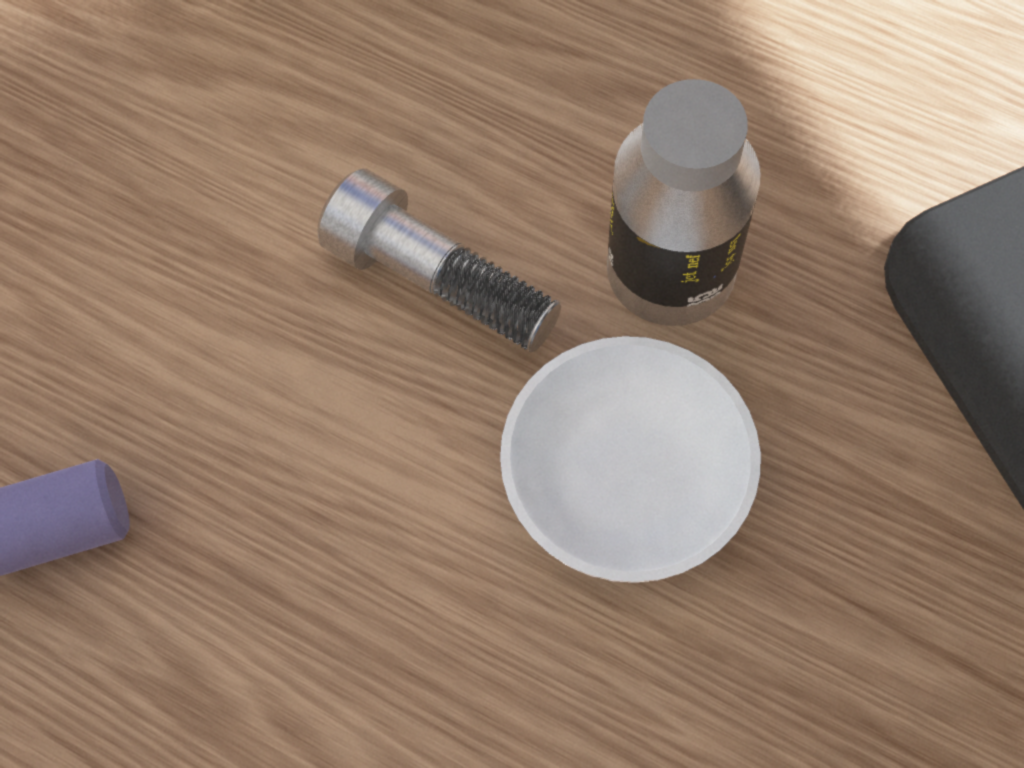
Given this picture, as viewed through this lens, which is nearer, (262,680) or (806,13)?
(262,680)

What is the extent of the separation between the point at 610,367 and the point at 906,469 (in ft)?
0.333

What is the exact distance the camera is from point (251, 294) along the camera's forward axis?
0.511 metres

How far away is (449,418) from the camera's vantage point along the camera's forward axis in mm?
492

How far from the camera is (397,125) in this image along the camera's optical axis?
0.536 meters

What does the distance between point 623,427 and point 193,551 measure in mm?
145

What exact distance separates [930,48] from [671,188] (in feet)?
0.542

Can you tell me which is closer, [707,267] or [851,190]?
[707,267]

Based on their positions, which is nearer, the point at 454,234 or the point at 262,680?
the point at 262,680

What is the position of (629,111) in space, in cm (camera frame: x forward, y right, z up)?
(53.6, 4.2, 9.8)

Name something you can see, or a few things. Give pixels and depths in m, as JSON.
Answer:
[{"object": "bottle", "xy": [682, 204], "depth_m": 0.437}]

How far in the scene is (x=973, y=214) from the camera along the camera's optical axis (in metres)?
0.505

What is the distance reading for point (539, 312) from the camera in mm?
482

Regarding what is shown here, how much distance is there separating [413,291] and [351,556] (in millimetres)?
96

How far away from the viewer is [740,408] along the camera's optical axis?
467 mm

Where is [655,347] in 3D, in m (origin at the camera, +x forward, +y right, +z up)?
(0.476, 0.046, 0.012)

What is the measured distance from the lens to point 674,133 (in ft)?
1.397

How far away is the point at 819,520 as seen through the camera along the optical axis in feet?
1.560
